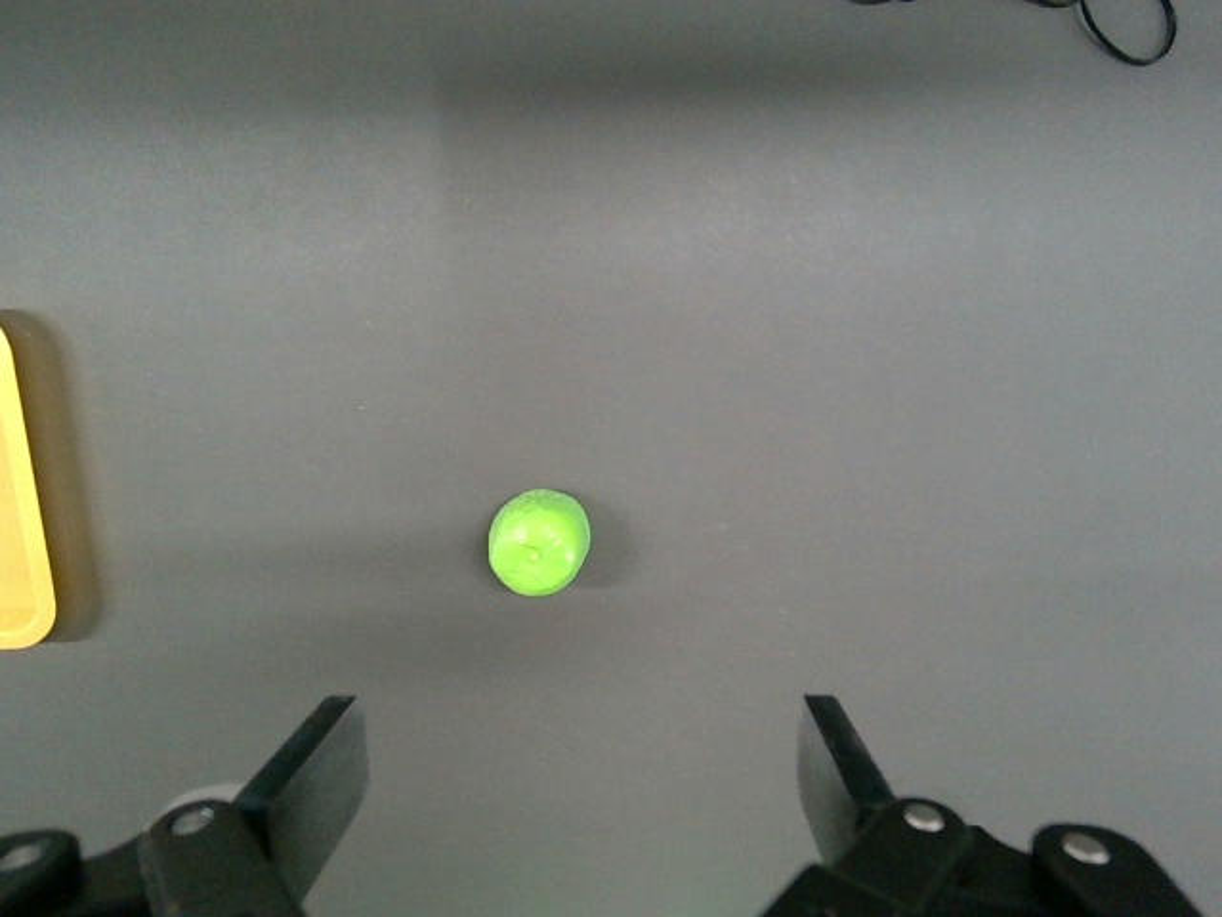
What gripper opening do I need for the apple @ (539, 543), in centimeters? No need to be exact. 7 centimeters
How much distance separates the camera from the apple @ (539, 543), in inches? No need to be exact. 20 inches
